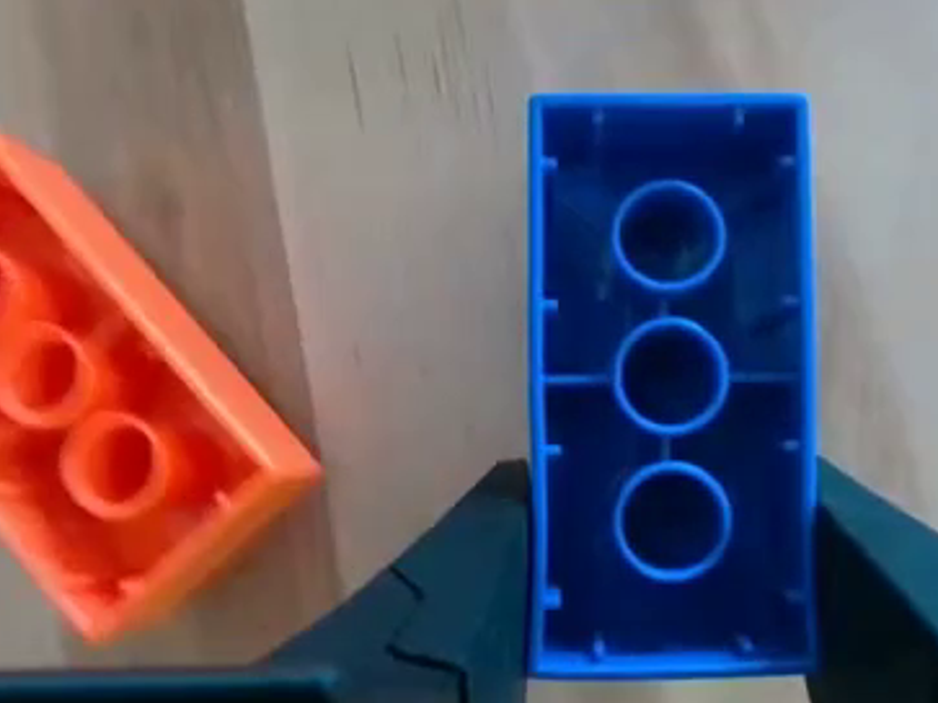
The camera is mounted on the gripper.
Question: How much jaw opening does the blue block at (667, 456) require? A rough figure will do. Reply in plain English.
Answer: 31 mm wide.

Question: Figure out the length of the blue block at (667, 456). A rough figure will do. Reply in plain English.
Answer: Around 63 mm, longest side.

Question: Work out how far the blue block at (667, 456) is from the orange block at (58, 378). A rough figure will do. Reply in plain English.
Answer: Somewhere around 83 mm.

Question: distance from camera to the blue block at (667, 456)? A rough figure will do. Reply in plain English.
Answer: About 93 mm from the camera.

